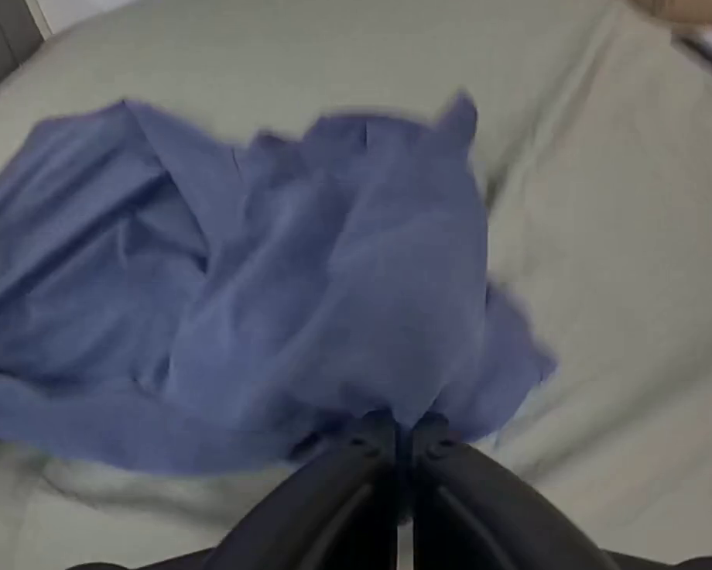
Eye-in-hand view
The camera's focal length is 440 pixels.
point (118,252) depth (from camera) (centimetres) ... 28.2
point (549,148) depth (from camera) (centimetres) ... 28.5
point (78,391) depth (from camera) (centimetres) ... 23.1
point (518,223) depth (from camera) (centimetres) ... 25.2
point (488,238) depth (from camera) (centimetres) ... 25.0
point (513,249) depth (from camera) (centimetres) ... 24.3
